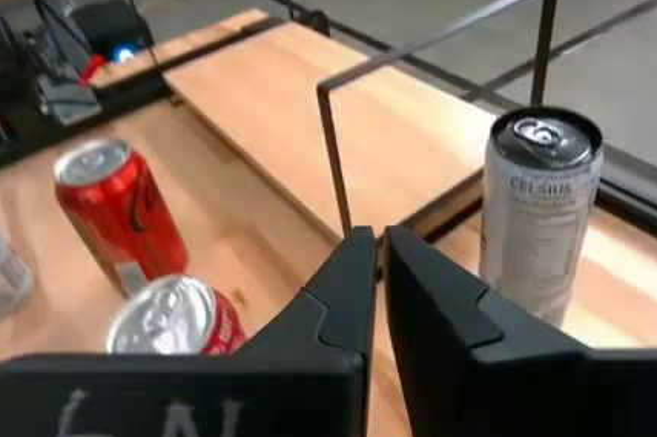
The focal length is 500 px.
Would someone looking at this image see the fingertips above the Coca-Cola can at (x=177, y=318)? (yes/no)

Yes.

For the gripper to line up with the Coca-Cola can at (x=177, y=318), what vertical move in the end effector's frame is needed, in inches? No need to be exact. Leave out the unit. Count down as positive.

+4

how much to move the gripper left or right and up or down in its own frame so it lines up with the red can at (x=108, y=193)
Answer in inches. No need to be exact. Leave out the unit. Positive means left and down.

(+7, +3)

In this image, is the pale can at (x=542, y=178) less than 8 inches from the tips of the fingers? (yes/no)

Yes.

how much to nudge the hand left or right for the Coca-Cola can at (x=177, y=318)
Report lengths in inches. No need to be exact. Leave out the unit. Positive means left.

+3

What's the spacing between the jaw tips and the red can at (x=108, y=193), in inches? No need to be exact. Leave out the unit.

11

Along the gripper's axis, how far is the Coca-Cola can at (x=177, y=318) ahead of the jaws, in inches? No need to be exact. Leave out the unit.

4

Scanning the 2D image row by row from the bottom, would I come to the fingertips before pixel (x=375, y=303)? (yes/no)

No.

